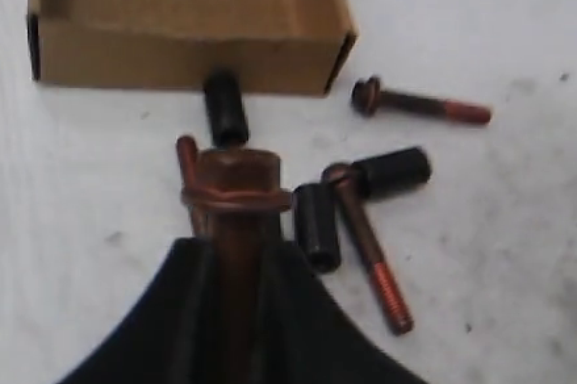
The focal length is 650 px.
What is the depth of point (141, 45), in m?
0.300
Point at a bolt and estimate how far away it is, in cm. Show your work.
Position in the image: (368, 95)
Endpoints: (351, 93), (476, 104)
Apparent size = √((476 - 351)² + (104 - 93)²) = 125 px
Real size ≈ 6.9 cm
Distance from the camera = focal length × real size / apparent size = 650 × 6.9 / 125 = 35.9 cm
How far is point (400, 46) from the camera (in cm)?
38.7
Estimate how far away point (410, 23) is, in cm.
40.6
